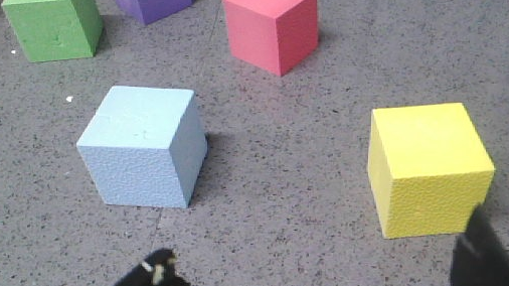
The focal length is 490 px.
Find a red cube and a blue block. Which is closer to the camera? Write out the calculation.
Red cube: pixel (272, 12), depth: about 42.0 cm
Blue block: pixel (142, 146), depth: about 30.9 cm
Comparison: 30.9 < 42.0
Answer: blue block
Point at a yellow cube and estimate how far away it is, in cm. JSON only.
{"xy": [431, 168], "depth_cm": 28.5}
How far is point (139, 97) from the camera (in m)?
0.344
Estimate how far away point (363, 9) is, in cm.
53.5
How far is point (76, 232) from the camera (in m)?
0.335
